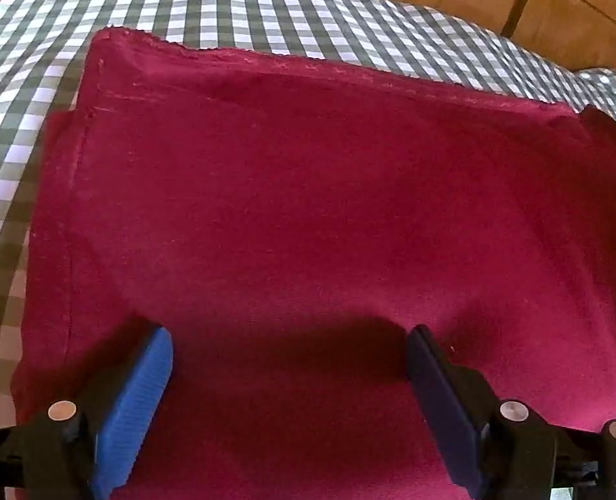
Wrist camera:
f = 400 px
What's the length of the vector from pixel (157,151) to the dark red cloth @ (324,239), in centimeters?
Taking depth into account, pixel (157,151) and the dark red cloth @ (324,239) are 7.4 centimeters apart.

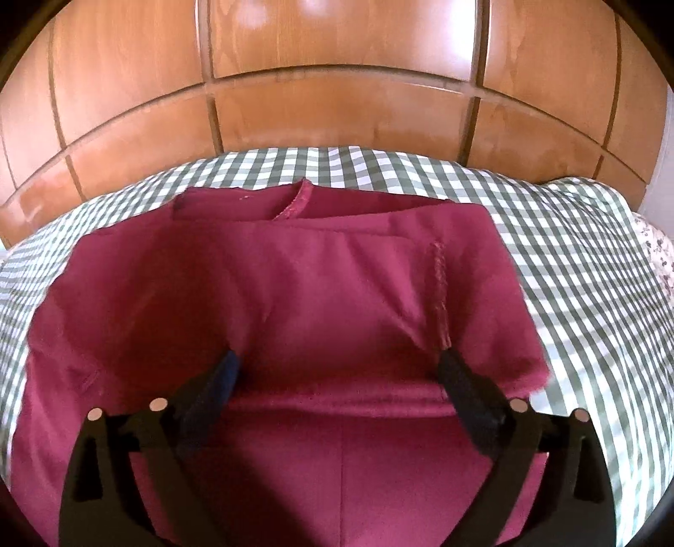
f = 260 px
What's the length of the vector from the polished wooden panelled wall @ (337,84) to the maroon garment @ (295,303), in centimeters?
Taking depth into account, the polished wooden panelled wall @ (337,84) and the maroon garment @ (295,303) are 33.3 centimeters apart.

